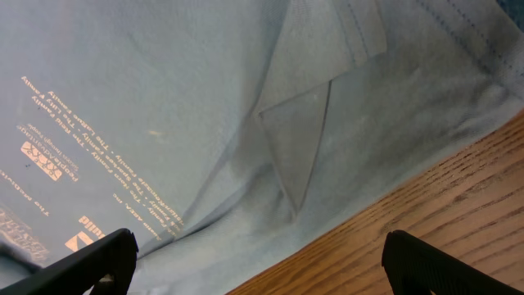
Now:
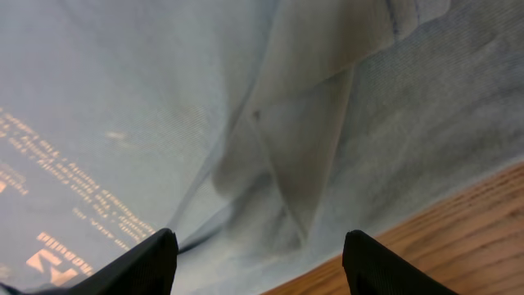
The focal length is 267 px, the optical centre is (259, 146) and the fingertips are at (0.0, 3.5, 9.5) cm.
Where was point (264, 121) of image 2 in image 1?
[266, 120]
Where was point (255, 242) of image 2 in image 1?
[259, 220]
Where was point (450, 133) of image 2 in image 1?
[400, 132]
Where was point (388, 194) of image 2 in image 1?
[359, 180]
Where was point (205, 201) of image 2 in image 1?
[221, 186]
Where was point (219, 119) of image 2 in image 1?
[233, 120]
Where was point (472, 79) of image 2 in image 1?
[410, 94]
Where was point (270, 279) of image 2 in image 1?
[269, 257]
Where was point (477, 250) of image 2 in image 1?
[434, 231]
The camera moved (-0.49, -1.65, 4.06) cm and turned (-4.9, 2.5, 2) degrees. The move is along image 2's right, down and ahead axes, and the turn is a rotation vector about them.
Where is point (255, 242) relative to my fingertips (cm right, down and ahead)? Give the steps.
Match in image 1: (259, 220)
Lens distortion: small
Without the rotation = (259, 220) rotated by (4.9, -2.5, -2) degrees = (250, 196)
Disparity in y = 196 - 242 = -46 px
Pixels from centre = 196 - 146 = 50 px
Depth = (focal length * move down - pixels from centre * move ahead) / disparity = (267 * (-1.65) - 50 * 4.06) / (-46) = (-440.55 - 203) / (-46) = -643.55 / (-46) = 14.0 cm
Right of the camera = (x - centre x) * depth / focal length = (255 - 259) * 14.0 / 267 = -0.2 cm
Down from the camera = (y - centre y) * depth / focal length = (242 - 146) * 14.0 / 267 = 5.0 cm
From the fingertips = (right, down, depth) - fingertips = (-0.2, 5.0, 14.0) - (0.0, 3.5, 9.5) = (-0.2, 1.5, 4.5) cm
Between the fingers? no
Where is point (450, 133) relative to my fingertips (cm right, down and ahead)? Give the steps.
Match in image 1: (400, 132)
Lens distortion: small
Without the rotation = (400, 132) rotated by (4.9, -2.5, -2) degrees = (386, 105)
Disparity in x = 386 - 450 = -64 px
Pixels from centre = 386 - 259 = 127 px
Depth = (focal length * move right - pixels from centre * move ahead) / disparity = (267 * (-0.49) - 127 * 4.06) / (-64) = (-130.83 - 515.62) / (-64) = -646.45 / (-64) = 10.1 cm
Right of the camera = (x - centre x) * depth / focal length = (450 - 259) * 10.1 / 267 = 7.2 cm
Down from the camera = (y - centre y) * depth / focal length = (133 - 146) * 10.1 / 267 = -0.5 cm
From the fingertips = (right, down, depth) - fingertips = (7.2, -0.5, 10.1) - (0.0, 3.5, 9.5) = (7.2, -4.0, 0.6) cm
Between the fingers? no
